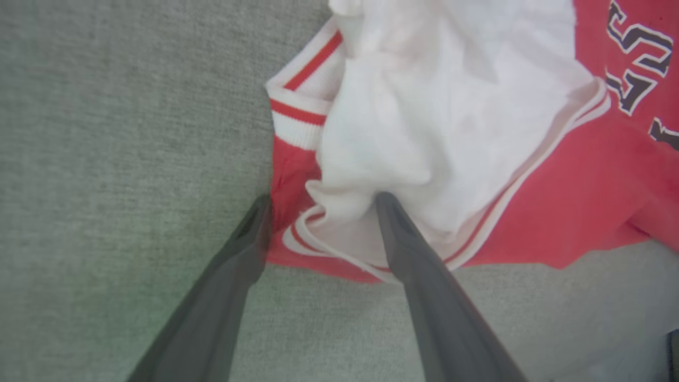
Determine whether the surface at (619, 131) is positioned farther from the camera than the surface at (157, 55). yes
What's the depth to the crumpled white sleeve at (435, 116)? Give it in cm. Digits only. 8.9
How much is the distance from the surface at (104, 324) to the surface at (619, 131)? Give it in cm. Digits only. 27.6
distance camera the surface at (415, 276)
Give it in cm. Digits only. 7.1
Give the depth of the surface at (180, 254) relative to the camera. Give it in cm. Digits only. 8.9
